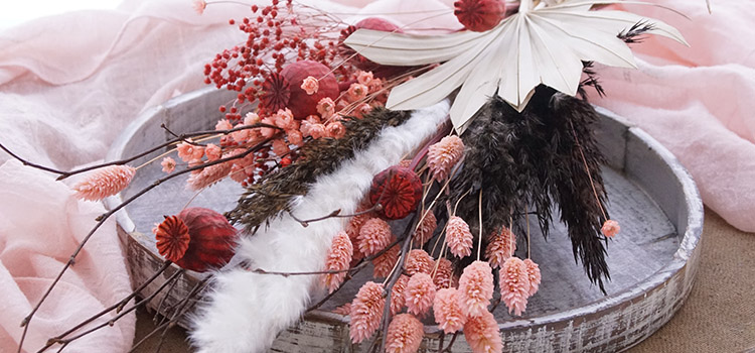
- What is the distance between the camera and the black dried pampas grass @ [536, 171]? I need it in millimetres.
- 709 mm
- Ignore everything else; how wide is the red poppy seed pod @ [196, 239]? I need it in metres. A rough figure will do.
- 0.04 m
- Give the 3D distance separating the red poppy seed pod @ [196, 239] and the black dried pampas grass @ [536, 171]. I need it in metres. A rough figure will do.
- 0.21 m
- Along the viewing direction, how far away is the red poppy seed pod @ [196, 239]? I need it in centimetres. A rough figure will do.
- 64 cm
